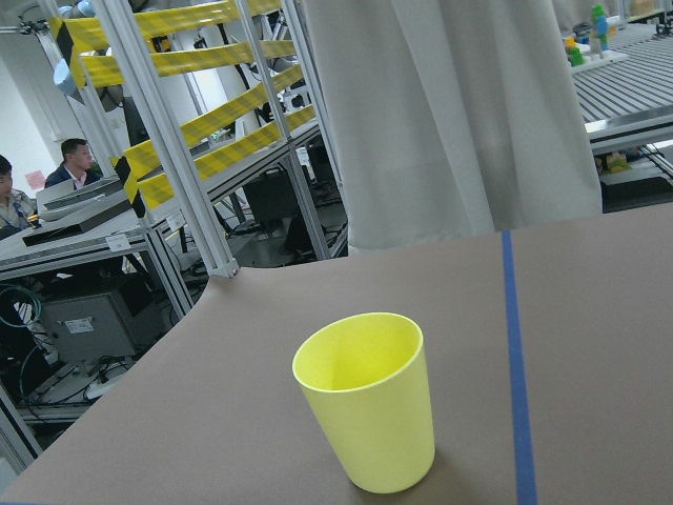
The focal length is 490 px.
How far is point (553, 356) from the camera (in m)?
0.36
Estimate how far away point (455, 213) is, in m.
1.19
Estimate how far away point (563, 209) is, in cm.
106.3
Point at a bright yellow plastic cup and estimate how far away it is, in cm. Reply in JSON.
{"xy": [361, 372], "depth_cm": 32.7}
